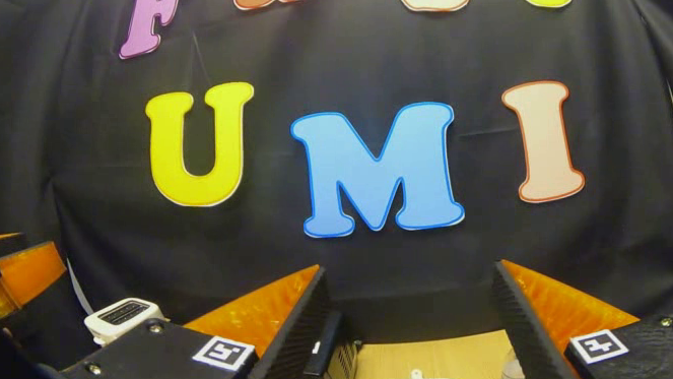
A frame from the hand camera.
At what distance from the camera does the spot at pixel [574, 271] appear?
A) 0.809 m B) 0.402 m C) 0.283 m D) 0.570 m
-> D
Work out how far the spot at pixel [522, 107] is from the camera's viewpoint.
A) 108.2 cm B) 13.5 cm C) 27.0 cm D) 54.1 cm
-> D
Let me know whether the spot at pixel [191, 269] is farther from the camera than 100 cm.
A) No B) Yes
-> A
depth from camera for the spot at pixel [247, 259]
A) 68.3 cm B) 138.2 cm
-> A
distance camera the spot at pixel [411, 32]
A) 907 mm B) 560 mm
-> B
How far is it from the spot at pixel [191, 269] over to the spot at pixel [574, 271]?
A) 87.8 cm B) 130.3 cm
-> A
